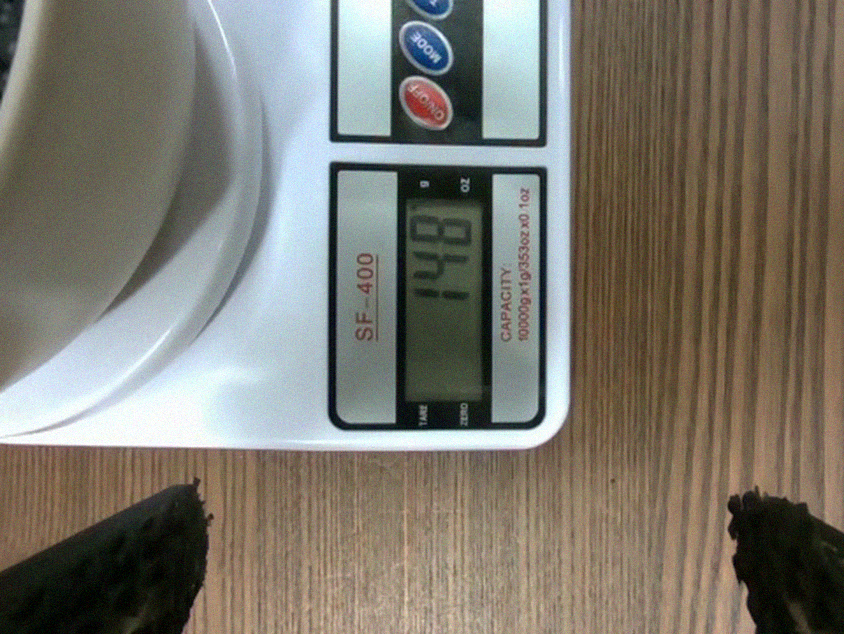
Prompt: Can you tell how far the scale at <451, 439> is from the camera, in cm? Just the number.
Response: 14.8

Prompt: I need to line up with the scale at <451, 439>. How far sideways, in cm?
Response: left: 0.8

